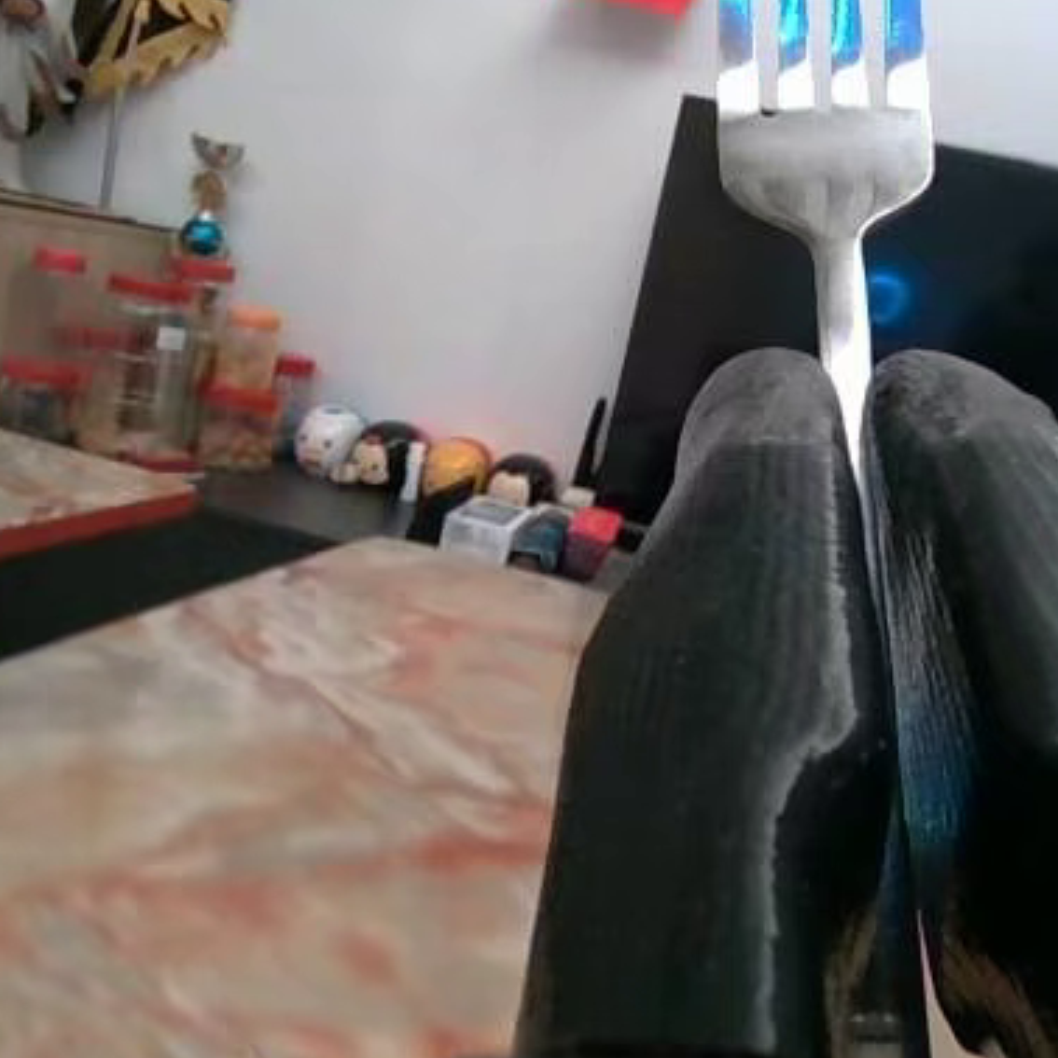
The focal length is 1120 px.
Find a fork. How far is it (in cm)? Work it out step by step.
Position in the image: (807, 169)
Edge pixels: (723, 169), (933, 152)
Span in the image = sqrt((933 - 723)**2 + (169 - 152)**2) = 211 px
Physical span ~ 2.2 cm
Distance from the camera = focal length * physical span / span in the image = 1120 * 2.2 / 211 = 11.7 cm
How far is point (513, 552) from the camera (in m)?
1.405
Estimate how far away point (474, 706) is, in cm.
57.2
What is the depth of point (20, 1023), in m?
0.291
